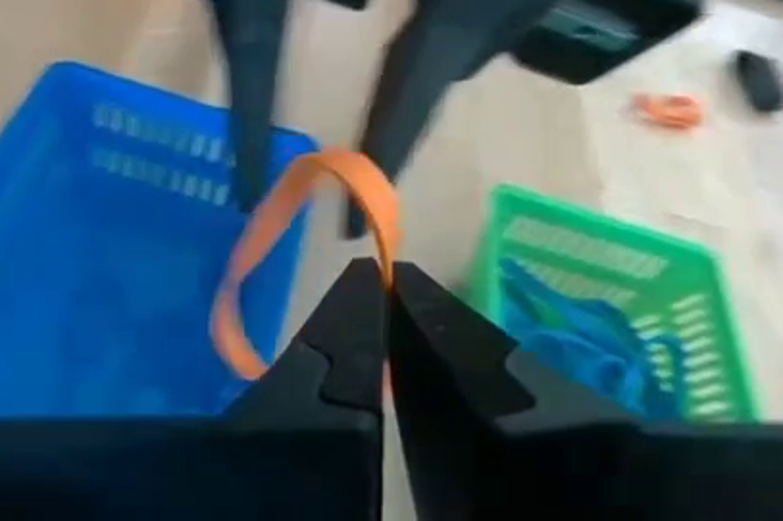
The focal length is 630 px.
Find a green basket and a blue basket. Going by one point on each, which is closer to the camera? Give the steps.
Green basket: pixel (605, 260), depth ≈ 29.0 cm
Blue basket: pixel (41, 320), depth ≈ 24.0 cm
Comparison: 24.0 < 29.0
Closer: blue basket
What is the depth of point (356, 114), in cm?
35.2
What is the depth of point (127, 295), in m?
0.255
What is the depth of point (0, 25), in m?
0.321
